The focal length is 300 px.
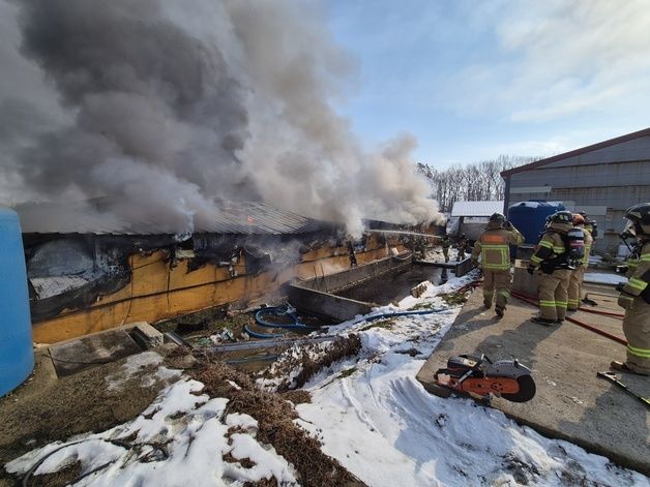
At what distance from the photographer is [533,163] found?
44.7ft

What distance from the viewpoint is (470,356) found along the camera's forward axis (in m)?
2.65

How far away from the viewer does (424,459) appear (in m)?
2.06

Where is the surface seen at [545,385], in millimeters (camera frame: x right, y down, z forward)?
(2064, 1324, 2771)

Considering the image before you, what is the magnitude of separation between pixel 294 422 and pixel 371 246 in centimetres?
1168

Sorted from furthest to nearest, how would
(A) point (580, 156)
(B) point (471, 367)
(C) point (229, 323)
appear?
(A) point (580, 156) > (C) point (229, 323) > (B) point (471, 367)

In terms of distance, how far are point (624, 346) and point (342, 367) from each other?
344cm

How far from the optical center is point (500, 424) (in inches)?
90.7

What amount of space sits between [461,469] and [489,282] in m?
3.50

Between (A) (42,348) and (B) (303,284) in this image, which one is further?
(B) (303,284)

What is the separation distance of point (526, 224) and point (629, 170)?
6756mm

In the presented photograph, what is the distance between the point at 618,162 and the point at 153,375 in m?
16.7

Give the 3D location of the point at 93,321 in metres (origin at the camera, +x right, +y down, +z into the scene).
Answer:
(-4.20, 1.41, 5.39)

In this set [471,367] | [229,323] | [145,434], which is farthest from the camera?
[229,323]

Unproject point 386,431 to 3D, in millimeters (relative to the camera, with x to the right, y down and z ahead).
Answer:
(487, 1490, 2348)

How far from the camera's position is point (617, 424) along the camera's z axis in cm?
225

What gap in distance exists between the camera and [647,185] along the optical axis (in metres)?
11.4

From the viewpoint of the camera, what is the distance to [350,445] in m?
2.13

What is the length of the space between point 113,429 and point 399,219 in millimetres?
17683

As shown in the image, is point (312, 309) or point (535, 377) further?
point (312, 309)

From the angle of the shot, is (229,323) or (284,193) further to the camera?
(284,193)

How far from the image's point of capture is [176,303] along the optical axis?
6.53 metres

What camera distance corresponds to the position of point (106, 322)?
218 inches
